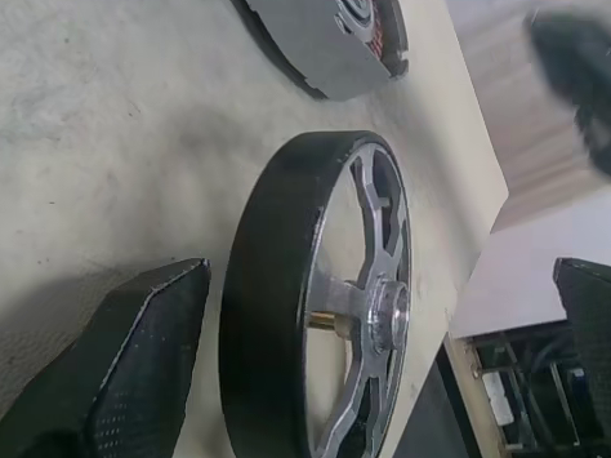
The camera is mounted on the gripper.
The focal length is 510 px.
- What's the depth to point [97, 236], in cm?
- 8.8 cm
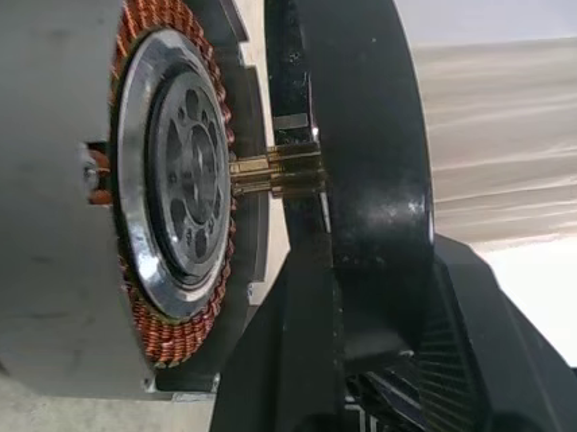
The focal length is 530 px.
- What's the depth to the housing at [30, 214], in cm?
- 6.8 cm
